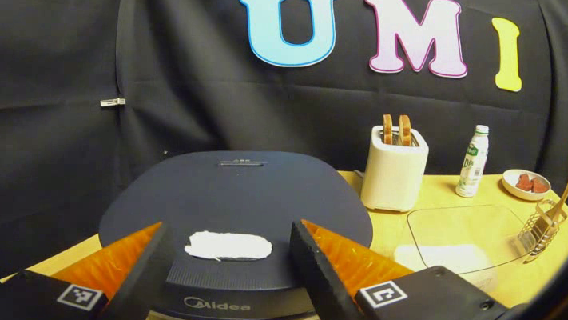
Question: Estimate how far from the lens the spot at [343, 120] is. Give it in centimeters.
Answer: The camera is 79.9 centimeters from the spot at [343, 120].

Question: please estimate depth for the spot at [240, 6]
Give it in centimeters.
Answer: 68.3 centimeters from the camera.

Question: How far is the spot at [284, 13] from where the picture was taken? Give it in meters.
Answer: Its depth is about 0.687 meters.

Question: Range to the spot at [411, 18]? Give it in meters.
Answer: 0.641 meters.

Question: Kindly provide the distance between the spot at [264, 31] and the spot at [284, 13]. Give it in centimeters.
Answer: Roughly 9.6 centimeters.

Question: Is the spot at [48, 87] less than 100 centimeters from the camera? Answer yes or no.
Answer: yes

